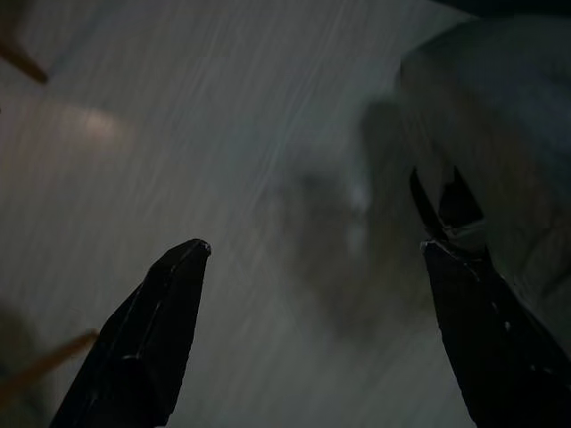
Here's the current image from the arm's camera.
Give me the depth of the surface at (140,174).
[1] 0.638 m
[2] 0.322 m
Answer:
[1] 0.638 m
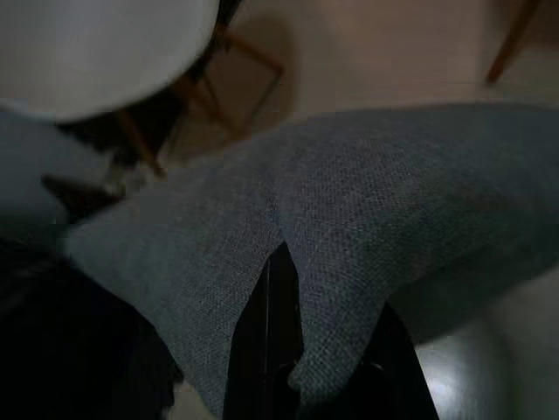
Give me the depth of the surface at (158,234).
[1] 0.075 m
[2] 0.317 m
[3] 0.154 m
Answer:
[3] 0.154 m
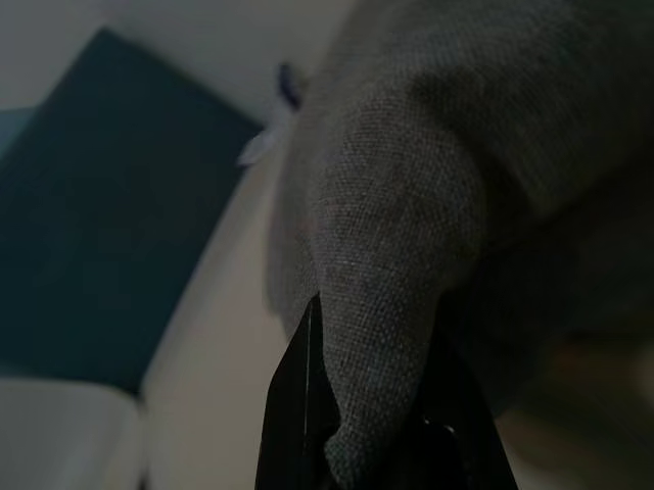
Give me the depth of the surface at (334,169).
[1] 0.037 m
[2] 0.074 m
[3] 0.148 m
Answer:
[2] 0.074 m
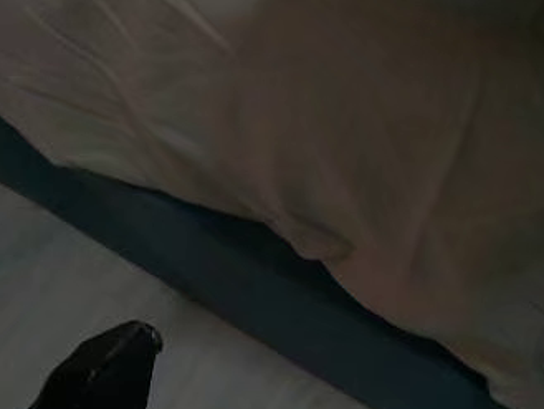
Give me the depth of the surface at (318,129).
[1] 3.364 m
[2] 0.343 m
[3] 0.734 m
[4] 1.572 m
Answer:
[2] 0.343 m
